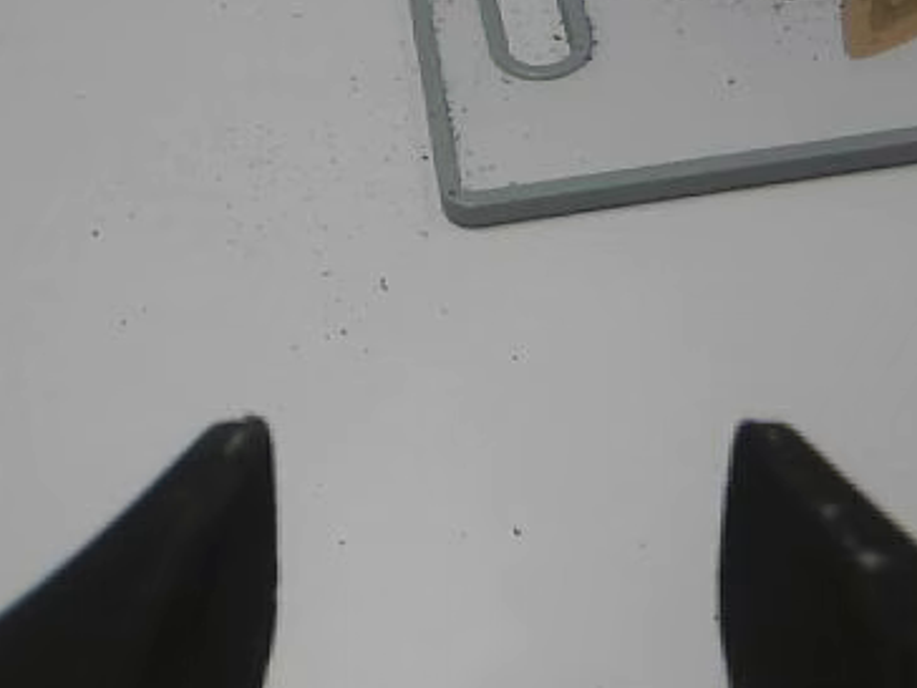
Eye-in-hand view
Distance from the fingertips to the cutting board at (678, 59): 362 mm.
